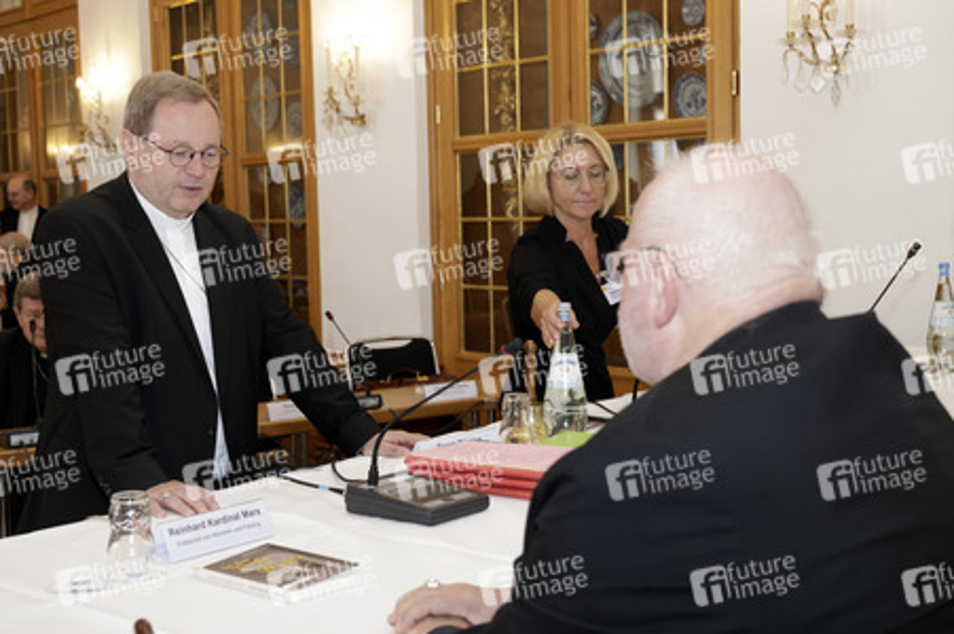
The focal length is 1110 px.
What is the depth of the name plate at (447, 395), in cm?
470.5
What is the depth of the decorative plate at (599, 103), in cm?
580.1
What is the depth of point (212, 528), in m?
2.00
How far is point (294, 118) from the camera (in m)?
7.60
